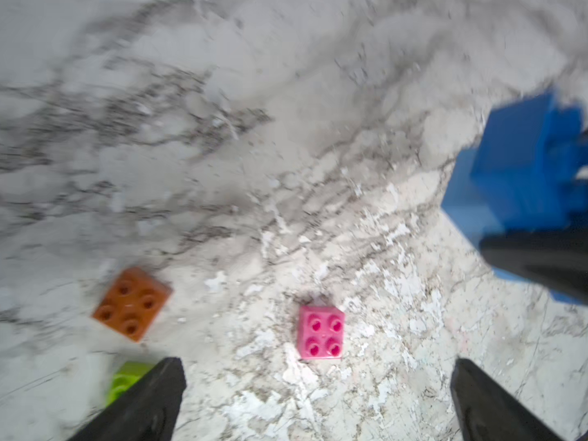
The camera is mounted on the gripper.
how far sideways is the orange lego brick from the tool tip
(Unit: cm) Digits only. Count left as positive.
Answer: +11.1
For this image, determine the depth of the orange lego brick. (Unit: cm) Digits only.
Answer: 17.2
